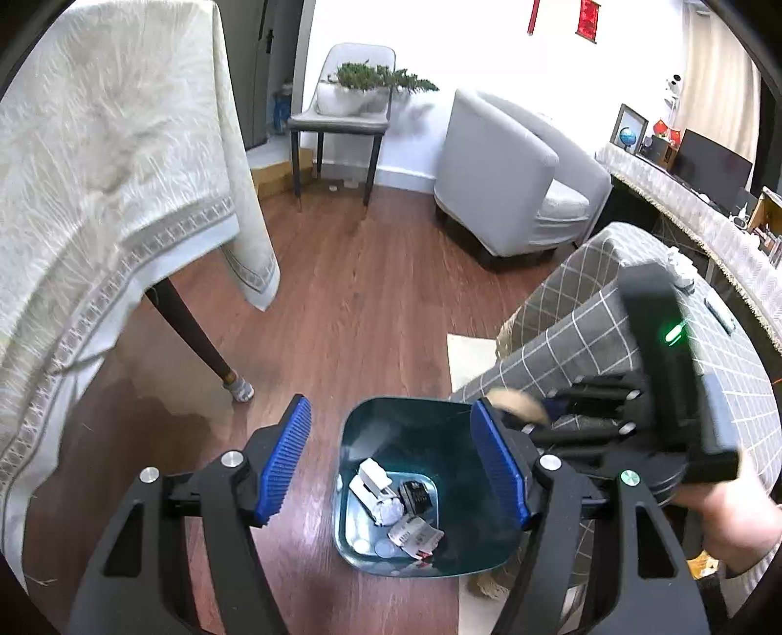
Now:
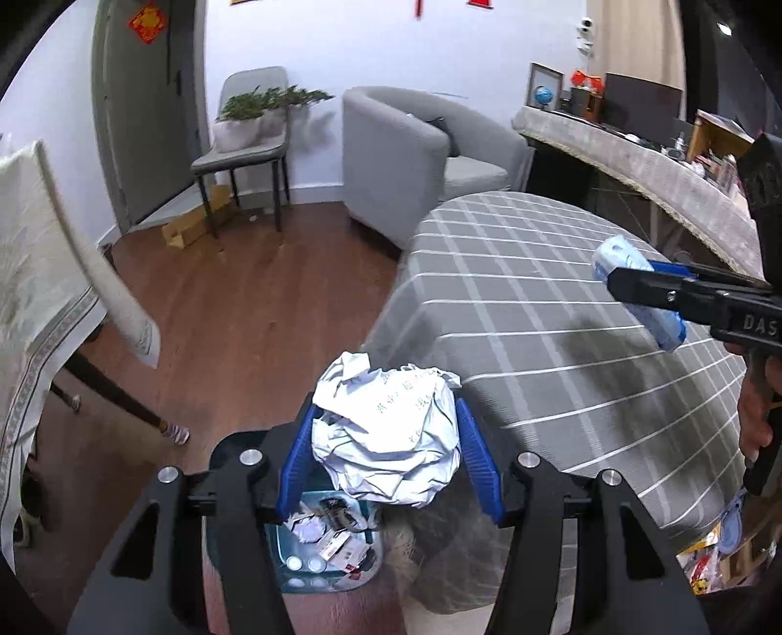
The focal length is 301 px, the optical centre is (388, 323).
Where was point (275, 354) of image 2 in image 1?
[360, 325]
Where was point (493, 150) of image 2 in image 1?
[580, 179]
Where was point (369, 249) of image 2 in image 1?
[453, 245]
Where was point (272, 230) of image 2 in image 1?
[355, 204]
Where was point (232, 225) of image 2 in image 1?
[310, 190]
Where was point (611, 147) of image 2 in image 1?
[685, 202]
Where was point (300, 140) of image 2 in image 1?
[395, 124]
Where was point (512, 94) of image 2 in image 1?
[599, 128]
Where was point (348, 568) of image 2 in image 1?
[419, 555]
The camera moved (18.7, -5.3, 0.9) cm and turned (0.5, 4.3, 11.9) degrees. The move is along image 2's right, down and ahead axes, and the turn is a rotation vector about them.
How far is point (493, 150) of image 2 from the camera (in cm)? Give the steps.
Same point in image 1: (580, 179)
Lens distortion: too large to triangulate
Depth ≈ 114.0 cm
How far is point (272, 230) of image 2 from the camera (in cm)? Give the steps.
Same point in image 1: (355, 204)
Lens distortion: too large to triangulate
Depth ≈ 134.5 cm
